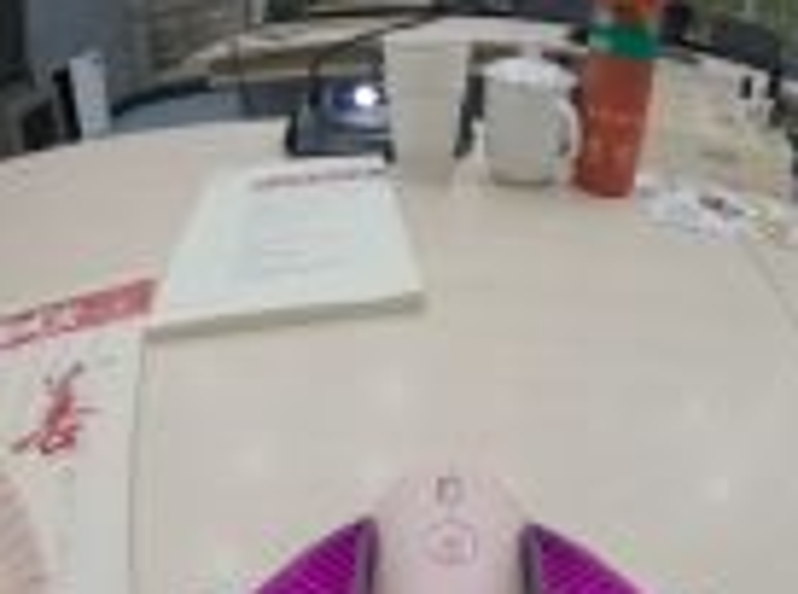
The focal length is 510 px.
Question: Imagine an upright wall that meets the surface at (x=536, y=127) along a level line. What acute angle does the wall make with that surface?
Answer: 4 deg.

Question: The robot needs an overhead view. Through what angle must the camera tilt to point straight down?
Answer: 54 deg.

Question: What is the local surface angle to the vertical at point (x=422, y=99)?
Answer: 3 deg.

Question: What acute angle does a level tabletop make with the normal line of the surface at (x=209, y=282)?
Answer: 89 deg.

